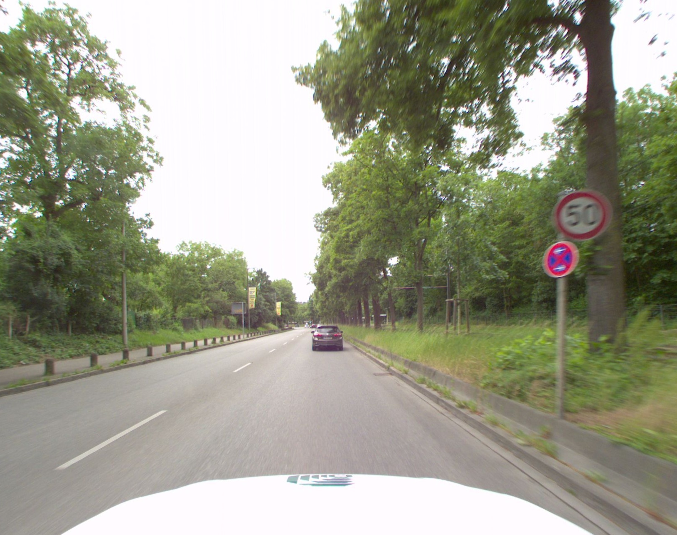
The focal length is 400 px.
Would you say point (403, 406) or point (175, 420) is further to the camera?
point (403, 406)

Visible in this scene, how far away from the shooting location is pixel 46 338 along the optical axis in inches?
738

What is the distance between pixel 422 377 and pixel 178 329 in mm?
30278

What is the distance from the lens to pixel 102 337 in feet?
75.7

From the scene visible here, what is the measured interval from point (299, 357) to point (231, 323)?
141 feet

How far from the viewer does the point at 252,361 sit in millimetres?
15691

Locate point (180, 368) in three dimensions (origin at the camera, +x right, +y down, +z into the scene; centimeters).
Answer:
(-594, 368, 1432)

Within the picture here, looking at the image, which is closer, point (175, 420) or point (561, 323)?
point (175, 420)

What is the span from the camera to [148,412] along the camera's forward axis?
6.53 meters

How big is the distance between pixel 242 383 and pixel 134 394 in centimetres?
258

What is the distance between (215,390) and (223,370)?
14.1 feet

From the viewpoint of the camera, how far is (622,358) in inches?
242

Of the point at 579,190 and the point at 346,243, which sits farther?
the point at 346,243

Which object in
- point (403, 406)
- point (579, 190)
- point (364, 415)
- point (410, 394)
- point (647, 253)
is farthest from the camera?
point (647, 253)

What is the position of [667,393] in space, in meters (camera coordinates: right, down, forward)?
(3.29, 1.26, 4.14)

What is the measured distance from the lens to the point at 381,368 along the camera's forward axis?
44.2ft

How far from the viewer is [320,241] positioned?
51430 millimetres

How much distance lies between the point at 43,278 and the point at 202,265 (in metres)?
47.9

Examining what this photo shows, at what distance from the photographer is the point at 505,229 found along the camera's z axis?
3892 centimetres

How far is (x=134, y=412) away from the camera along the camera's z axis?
6.65 m

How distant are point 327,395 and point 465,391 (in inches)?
108

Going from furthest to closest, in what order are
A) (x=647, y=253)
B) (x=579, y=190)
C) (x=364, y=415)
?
(x=647, y=253)
(x=364, y=415)
(x=579, y=190)

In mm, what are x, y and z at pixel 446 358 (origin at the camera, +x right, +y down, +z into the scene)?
(2463, 2083, 9290)
